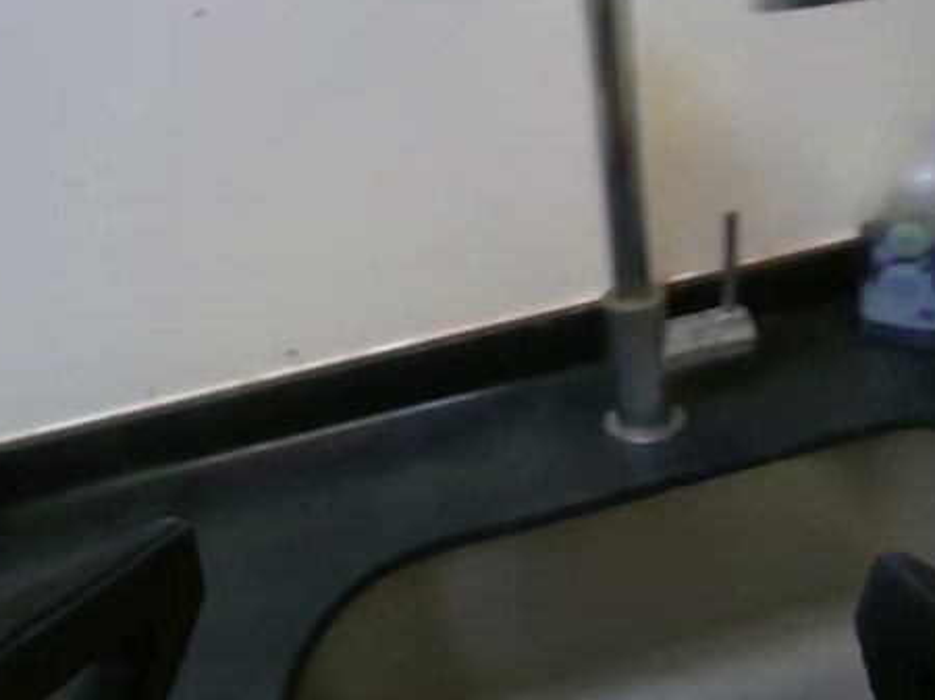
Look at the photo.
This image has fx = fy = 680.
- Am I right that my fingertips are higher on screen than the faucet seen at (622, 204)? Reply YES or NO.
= NO.
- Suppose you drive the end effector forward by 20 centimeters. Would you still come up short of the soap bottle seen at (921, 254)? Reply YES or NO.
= YES.
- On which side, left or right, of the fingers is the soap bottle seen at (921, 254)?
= right
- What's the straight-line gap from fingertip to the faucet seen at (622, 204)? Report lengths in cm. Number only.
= 30.2
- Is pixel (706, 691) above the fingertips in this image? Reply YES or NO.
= NO.
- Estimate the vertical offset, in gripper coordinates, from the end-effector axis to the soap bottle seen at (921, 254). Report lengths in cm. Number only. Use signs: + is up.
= -8.9
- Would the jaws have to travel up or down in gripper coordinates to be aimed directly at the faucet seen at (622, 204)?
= down
